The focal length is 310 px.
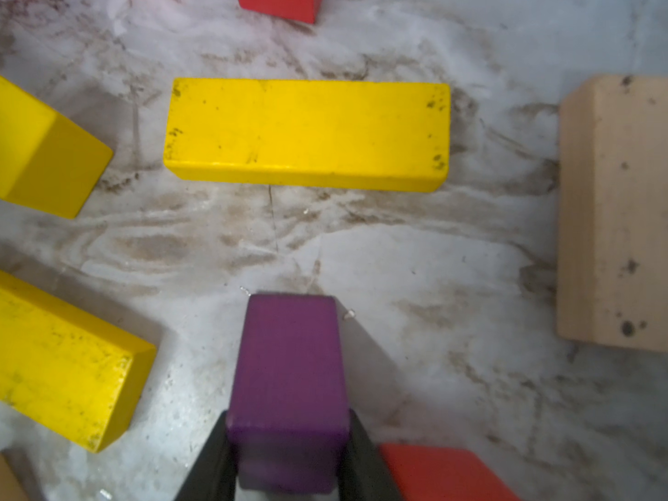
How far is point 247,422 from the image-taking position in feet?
0.238

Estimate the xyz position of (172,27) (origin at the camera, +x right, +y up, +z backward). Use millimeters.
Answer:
(-65, 83, -114)

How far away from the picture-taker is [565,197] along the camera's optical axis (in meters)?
0.112

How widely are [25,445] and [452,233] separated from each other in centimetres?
16.3

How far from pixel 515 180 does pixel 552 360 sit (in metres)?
0.055

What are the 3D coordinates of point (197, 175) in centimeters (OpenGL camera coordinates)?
(-4.8, 2.4, -10.2)

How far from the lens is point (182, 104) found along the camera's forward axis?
0.095 metres

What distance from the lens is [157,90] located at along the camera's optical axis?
0.111 metres

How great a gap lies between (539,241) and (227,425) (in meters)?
0.109

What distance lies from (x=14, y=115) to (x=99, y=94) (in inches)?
1.46

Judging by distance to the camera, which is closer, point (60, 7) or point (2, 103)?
point (2, 103)

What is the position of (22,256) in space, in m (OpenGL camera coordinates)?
(-0.117, -0.002, -0.100)

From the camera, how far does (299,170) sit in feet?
0.317

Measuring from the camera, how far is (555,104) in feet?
0.391

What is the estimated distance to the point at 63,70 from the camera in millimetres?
110

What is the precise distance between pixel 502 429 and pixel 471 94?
104mm

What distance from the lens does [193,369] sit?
10.0 cm

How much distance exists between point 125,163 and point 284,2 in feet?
0.265

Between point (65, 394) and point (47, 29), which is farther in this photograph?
point (47, 29)

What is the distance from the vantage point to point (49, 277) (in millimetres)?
100
